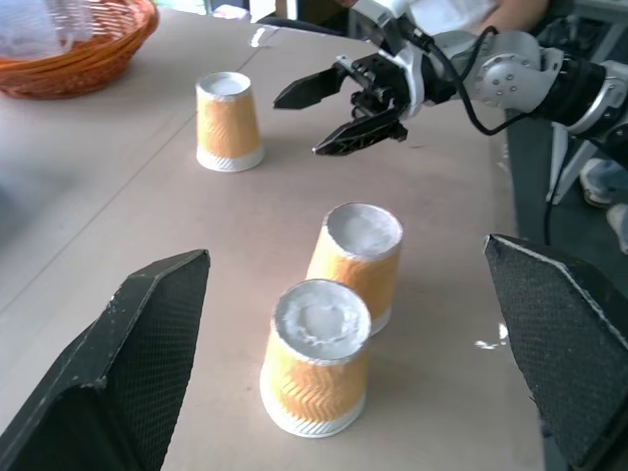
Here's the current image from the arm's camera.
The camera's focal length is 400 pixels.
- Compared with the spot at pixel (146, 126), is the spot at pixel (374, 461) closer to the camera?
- Yep.
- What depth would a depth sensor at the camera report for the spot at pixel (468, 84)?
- Approx. 327mm.
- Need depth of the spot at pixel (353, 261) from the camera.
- Approx. 241mm.
